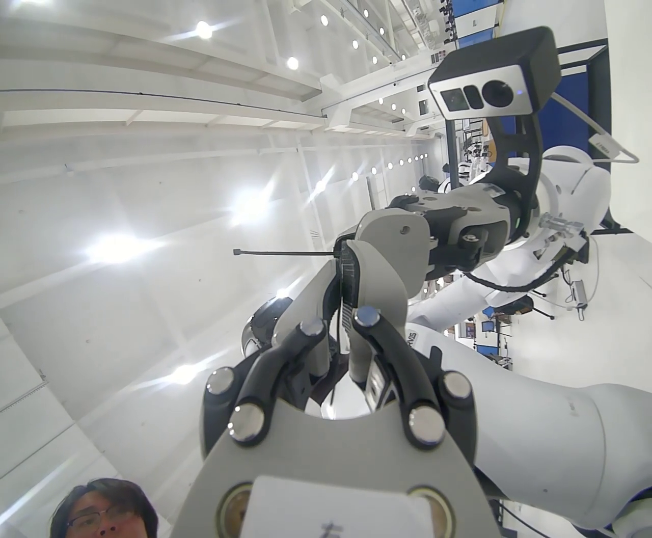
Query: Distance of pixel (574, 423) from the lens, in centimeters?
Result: 35cm
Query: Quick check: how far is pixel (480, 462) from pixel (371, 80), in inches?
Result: 226in
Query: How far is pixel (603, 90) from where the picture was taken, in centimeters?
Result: 107cm
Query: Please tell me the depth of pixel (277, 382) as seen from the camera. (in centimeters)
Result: 7cm
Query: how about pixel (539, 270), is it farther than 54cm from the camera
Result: Nope
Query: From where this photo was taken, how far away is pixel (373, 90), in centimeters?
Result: 471cm
